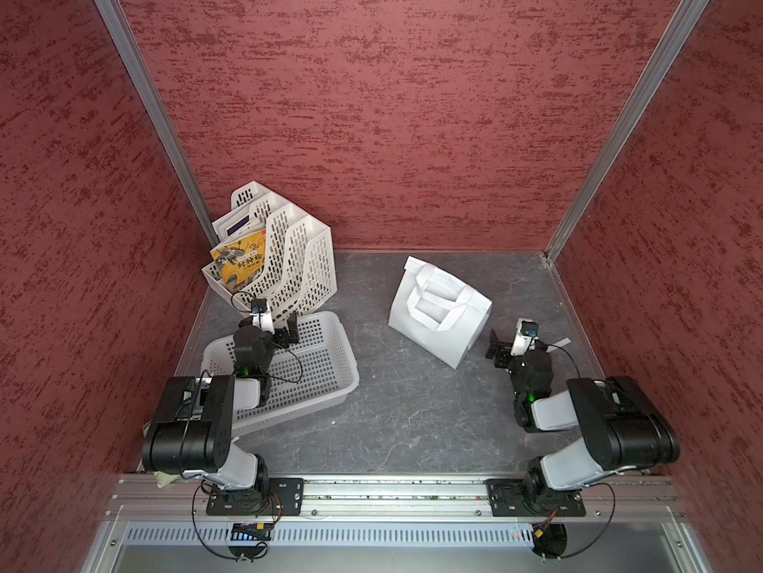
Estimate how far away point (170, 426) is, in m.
0.466
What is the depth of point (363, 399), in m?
0.899
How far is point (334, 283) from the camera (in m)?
1.078
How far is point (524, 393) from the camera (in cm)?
73.2
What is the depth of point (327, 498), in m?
0.765
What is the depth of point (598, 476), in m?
0.542
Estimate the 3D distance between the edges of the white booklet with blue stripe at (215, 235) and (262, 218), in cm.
13.8
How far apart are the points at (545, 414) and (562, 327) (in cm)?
48.9
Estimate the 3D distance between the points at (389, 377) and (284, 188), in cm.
64.7
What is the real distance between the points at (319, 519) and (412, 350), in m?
0.464
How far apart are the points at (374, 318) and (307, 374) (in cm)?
26.0
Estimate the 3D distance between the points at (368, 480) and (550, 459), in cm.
38.9
